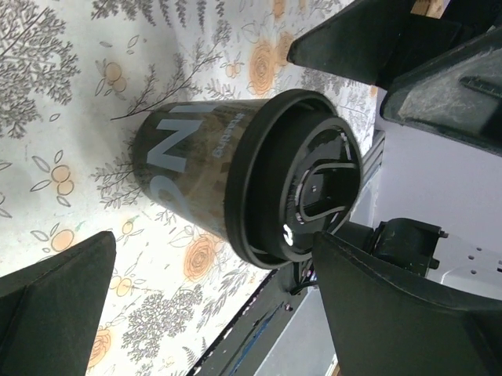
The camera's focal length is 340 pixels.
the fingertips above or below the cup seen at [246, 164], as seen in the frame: below
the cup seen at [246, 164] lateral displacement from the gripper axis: 0.5in right
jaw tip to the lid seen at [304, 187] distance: 1.8in
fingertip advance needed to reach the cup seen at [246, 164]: 0.7in
